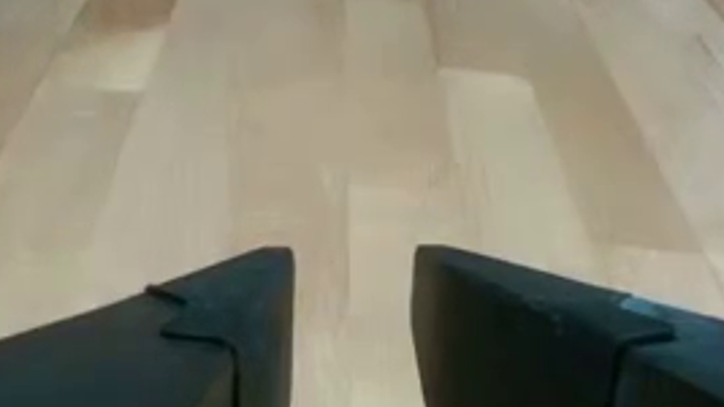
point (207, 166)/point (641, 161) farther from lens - Point (641, 161).
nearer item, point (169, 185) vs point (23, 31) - Point (169, 185).
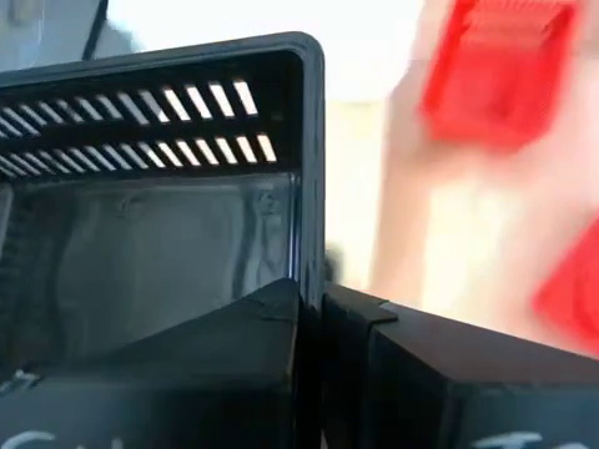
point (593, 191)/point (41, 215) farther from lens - Point (593, 191).
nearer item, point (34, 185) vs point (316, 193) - Point (316, 193).
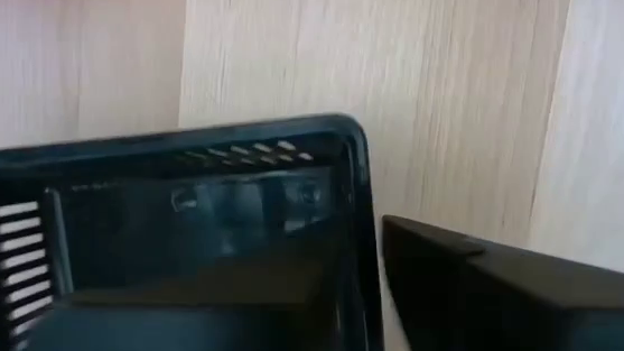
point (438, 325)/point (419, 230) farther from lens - Point (419, 230).
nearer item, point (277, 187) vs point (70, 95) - Point (277, 187).
